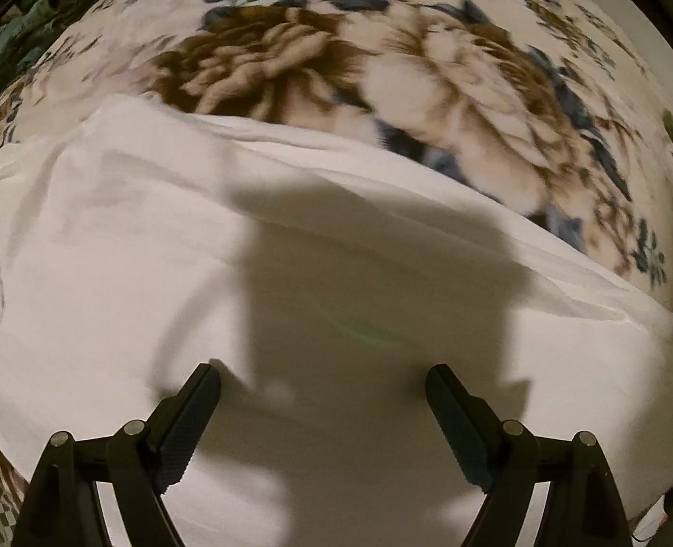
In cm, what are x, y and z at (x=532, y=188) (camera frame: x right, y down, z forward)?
(11.3, -4.9, 13.6)

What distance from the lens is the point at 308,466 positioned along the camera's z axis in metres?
0.102

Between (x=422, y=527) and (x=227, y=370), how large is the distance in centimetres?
12.1

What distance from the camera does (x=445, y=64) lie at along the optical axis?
0.479 feet

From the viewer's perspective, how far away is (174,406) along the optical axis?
0.075 metres

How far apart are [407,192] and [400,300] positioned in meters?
0.044

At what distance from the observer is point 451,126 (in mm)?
136

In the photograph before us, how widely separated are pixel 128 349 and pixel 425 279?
13.0cm

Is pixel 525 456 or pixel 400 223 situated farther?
pixel 400 223

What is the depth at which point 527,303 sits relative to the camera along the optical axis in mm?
111

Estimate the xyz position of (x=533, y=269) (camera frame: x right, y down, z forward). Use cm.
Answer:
(8.8, -0.2, 11.0)

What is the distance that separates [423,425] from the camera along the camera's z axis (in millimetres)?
107

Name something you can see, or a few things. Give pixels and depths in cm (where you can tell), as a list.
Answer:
- white pants (127, 257): 10.7 cm
- floral blanket (439, 84): 14.1 cm
- bed (120, 63)

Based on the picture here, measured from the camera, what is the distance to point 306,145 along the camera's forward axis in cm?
11.9

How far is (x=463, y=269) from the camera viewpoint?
10.9 cm

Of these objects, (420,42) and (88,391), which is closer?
(88,391)

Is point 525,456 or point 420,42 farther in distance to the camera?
point 420,42

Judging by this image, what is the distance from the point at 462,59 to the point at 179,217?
0.663 feet
